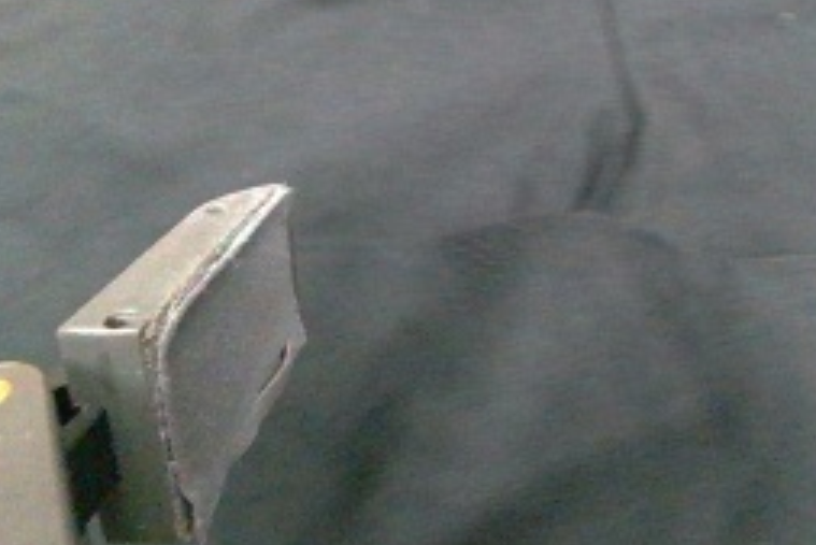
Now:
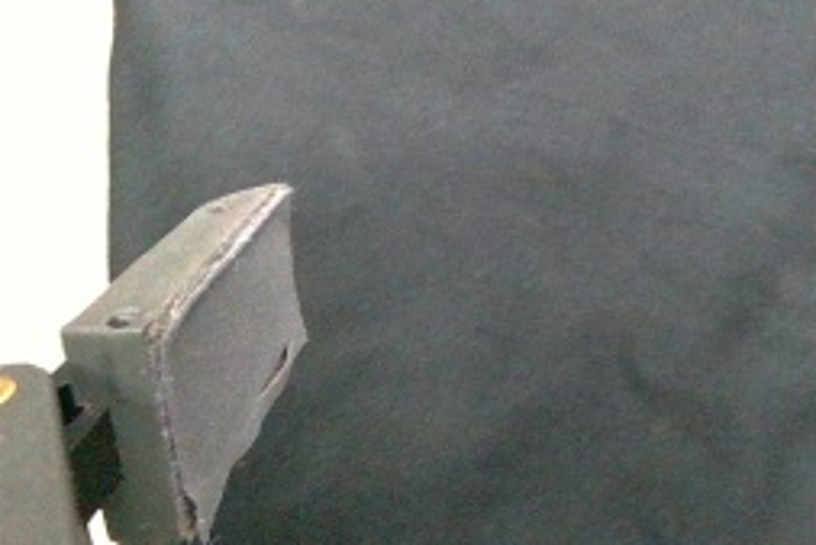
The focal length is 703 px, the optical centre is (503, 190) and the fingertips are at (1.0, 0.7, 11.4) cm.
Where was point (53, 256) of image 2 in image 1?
out of view
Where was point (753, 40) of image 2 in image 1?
[430, 86]
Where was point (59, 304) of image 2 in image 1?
out of view
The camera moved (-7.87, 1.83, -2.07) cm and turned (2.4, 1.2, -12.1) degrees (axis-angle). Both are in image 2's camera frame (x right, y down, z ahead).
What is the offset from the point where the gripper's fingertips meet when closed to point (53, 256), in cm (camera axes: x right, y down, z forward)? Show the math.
In image 1: out of view, so can't triangulate
Depth: about 12.7 cm
Right of the camera = (x - centre x) * depth / focal length = (53 - 503) * 12.7 / 703 = -8.1 cm
Down from the camera = (y - centre y) * depth / focal length = (256 - 190) * 12.7 / 703 = 1.2 cm
Offset = (right, down, depth) - fingertips = (-8.1, 1.2, 12.7) - (1.0, 0.7, 11.4) = (-9.1, 0.5, 1.3) cm
Between the fingers? no
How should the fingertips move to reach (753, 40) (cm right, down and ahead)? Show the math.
In image 1: (430, 86)
Lens distortion: small
With the camera's turn undone = (430, 86) rotated by (-2.4, -1.2, 12.1) degrees = (436, 101)
Disparity in x = 436 - 753 = -317 px
Pixels from centre = 436 - 503 = -67 px
Depth = (focal length * move right - pixels from centre * move ahead) / disparity = (703 * (-7.87) - (-67) * (-2.07)) / (-317) = (-5532.61 - 138.69) / (-317) = -5671.3 / (-317) = 17.9 cm
Right of the camera = (x - centre x) * depth / focal length = (753 - 503) * 17.9 / 703 = 6.4 cm
Down from the camera = (y - centre y) * depth / focal length = (40 - 190) * 17.9 / 703 = -3.8 cm
Offset = (right, down, depth) - fingertips = (6.4, -3.8, 17.9) - (1.0, 0.7, 11.4) = (5.4, -4.5, 6.5) cm
Between the fingers? no
